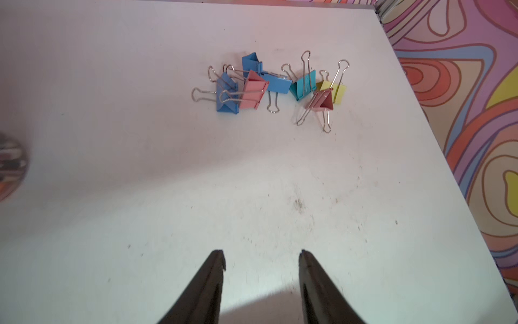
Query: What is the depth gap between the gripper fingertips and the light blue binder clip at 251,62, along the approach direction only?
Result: 0.235 meters
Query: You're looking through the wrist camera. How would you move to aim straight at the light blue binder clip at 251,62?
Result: 0.013 meters left and 0.087 meters up
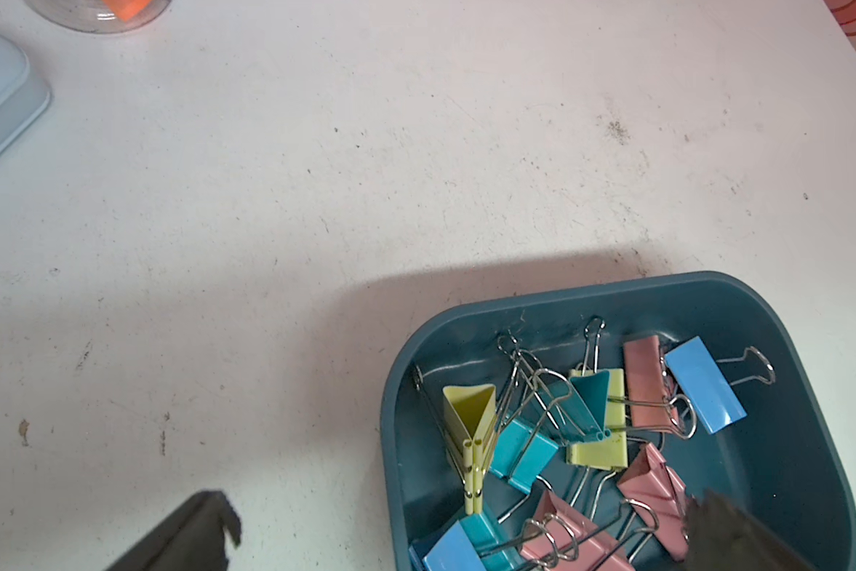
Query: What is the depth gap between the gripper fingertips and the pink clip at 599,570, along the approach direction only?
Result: 0.091 meters
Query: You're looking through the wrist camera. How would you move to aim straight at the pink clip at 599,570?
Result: 0.075 meters right and 0.164 meters down
